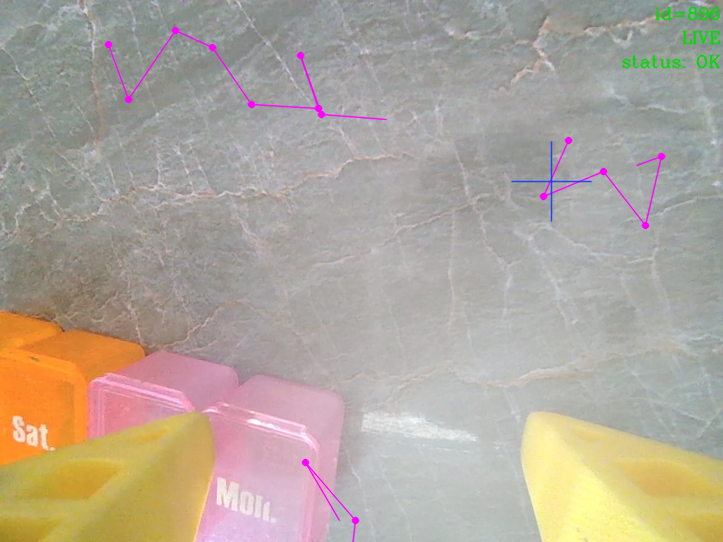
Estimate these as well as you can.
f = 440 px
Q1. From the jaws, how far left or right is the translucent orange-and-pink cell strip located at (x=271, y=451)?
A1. Left: 2.0 centimetres.

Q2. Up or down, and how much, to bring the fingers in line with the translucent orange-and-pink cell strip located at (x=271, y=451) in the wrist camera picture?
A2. Down: 0.3 centimetres.

